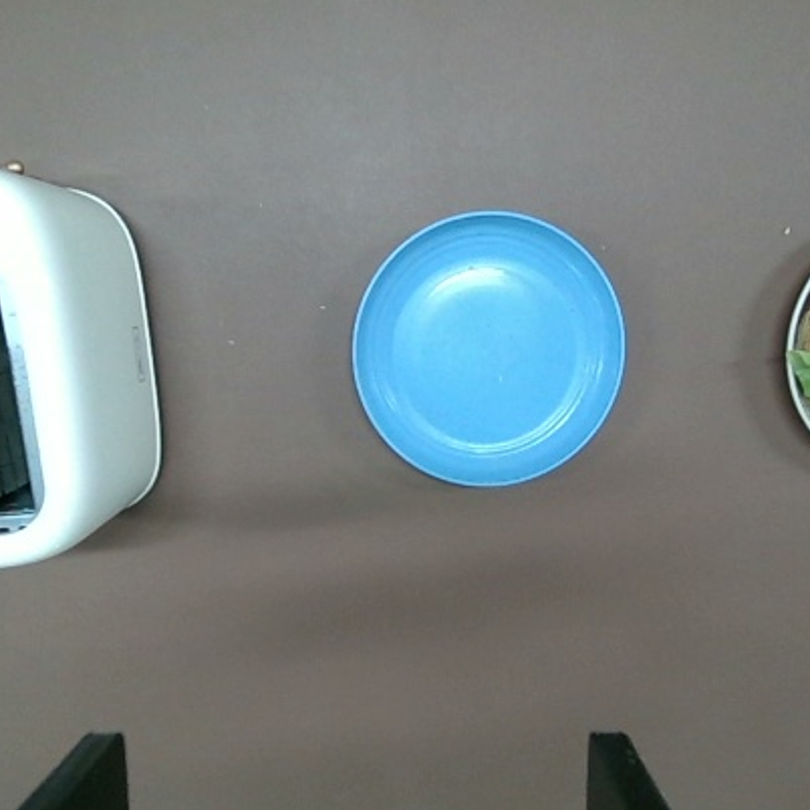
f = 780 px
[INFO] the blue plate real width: 198 millimeters
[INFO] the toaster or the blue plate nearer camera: the toaster
